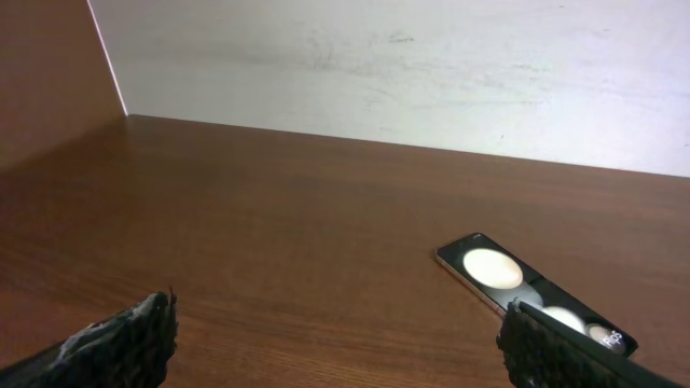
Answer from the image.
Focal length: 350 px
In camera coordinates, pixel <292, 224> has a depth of 407 mm.
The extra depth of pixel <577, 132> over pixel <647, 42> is 75 mm.
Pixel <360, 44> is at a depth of 543 mm.
